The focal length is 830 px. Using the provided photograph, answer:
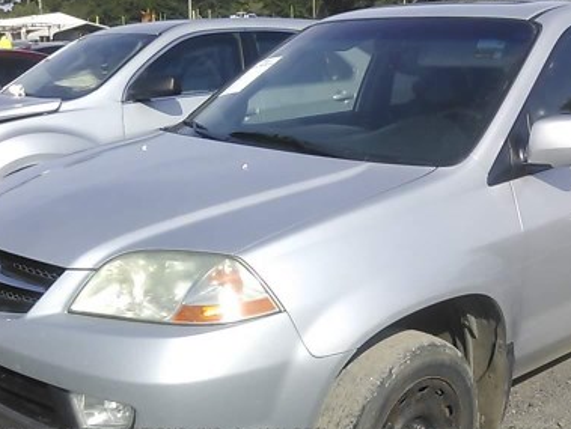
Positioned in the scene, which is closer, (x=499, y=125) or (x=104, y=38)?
(x=499, y=125)

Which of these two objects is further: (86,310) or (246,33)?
(246,33)

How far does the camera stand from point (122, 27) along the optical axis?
695cm

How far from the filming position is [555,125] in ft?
9.32

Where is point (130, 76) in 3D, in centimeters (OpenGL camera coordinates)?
(-113, 101, -624)

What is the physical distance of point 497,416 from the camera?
122 inches

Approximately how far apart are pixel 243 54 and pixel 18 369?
187 inches

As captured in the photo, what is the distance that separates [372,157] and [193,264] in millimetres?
918

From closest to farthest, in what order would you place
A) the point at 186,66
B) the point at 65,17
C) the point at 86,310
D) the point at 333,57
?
the point at 86,310 → the point at 333,57 → the point at 186,66 → the point at 65,17

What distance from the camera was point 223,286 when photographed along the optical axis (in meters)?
2.35

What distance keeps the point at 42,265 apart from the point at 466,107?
1.62 m

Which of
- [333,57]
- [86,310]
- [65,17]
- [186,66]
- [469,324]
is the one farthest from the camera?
[65,17]

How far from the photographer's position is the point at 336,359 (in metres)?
2.40

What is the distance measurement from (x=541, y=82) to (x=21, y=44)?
872 inches

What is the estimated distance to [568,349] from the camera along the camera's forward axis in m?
3.44

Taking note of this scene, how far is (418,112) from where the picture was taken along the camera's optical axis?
10.6 ft

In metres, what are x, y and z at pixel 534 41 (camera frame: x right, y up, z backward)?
(0.98, 0.69, -3.25)

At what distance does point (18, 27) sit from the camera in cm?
4913

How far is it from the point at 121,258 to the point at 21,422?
1.94 feet

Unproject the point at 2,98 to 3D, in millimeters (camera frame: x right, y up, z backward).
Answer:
(-2006, 820, -6141)

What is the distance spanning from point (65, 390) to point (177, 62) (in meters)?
4.43

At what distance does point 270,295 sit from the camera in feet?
7.67

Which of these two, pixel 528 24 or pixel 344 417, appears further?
pixel 528 24
